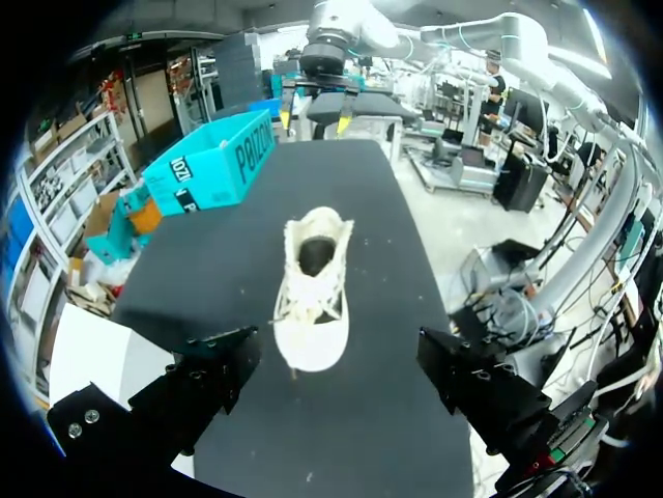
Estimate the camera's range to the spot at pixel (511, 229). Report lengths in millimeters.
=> 1546 millimeters.
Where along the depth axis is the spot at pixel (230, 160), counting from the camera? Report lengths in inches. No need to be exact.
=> 17 inches.
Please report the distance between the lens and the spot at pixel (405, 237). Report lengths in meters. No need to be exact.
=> 0.41 meters.
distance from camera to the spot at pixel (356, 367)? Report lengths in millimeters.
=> 256 millimeters.
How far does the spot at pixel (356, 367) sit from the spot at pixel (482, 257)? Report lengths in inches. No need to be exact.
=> 38 inches.
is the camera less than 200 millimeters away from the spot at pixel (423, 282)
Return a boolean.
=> False
